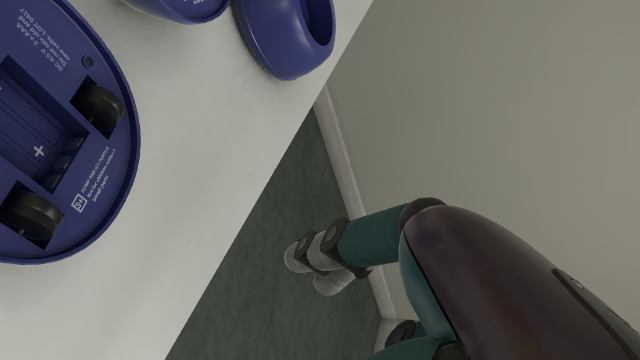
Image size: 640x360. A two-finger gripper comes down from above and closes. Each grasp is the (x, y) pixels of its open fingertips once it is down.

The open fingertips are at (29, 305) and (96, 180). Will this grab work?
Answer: No

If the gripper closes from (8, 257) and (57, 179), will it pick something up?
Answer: Yes

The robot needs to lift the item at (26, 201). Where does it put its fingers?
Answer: [[6, 253], [55, 180]]

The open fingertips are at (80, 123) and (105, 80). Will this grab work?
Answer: Yes

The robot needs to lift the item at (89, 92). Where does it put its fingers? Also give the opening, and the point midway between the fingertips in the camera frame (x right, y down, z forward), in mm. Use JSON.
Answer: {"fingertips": [[83, 136], [116, 82]], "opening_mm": 35, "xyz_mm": [-105, -34, 239]}

